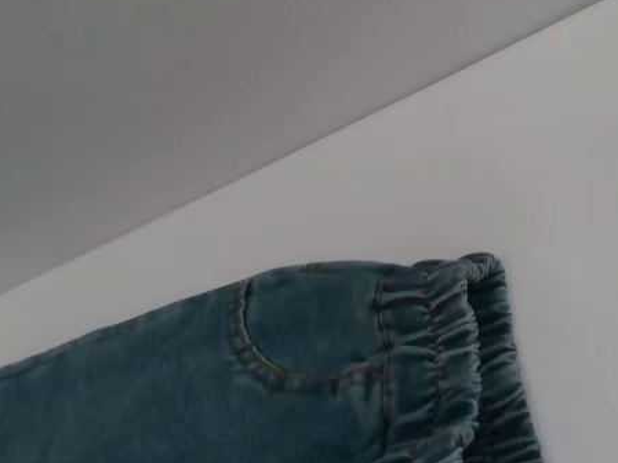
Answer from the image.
The camera is separated from pixel 167,150 by 51.3 cm.
Pixel 340,285 is at a depth of 43.5 cm.
The distance separating pixel 340,285 and pixel 76,427 is roughly 18.9 cm.
Pixel 76,427 appears at a camera distance of 50.4 cm.
